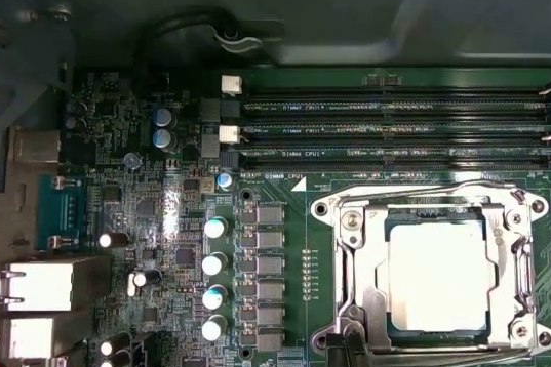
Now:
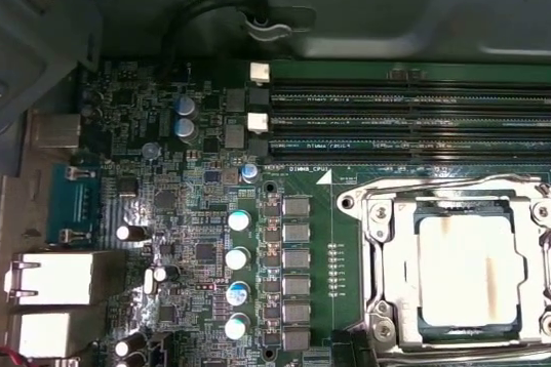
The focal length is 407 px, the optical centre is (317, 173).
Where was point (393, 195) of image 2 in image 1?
[366, 202]
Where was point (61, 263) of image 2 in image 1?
[43, 272]
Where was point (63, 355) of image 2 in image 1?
[49, 355]
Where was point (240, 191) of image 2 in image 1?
[218, 198]
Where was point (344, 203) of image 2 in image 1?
[318, 209]
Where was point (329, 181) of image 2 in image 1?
[304, 189]
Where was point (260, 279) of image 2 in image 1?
[236, 283]
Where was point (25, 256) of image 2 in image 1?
[11, 266]
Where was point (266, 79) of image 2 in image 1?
[237, 91]
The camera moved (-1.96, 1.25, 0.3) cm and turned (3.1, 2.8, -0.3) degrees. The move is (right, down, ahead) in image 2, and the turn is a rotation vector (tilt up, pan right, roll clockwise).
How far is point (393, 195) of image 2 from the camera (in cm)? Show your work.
Same point in image 1: (366, 202)
Lens distortion: small
Corrected for the turn = (366, 202) rotated by (-3.1, -2.8, 0.3) degrees = (346, 224)
Parallax in x = 346 - 393 = -47 px
Pixels from centre = 346 - 317 = 29 px
Depth = (focal length * move right - pixels from centre * move ahead) / parallax = (407 * (-1.96) - 29 * 0.3) / (-47) = (-797.72 - 8.7) / (-47) = -806.42 / (-47) = 17.2 cm
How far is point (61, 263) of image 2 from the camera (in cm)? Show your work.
Same point in image 1: (43, 272)
Lens distortion: small
Corrected for the turn = (43, 272) rotated by (-3.1, -2.8, 0.3) degrees = (8, 298)
Parallax in x = 8 - 61 = -53 px
Pixels from centre = 8 - 317 = -309 px
Depth = (focal length * move right - pixels from centre * move ahead) / parallax = (407 * (-1.96) - (-309) * 0.3) / (-53) = (-797.72 - (-92.7)) / (-53) = -705.02 / (-53) = 13.3 cm
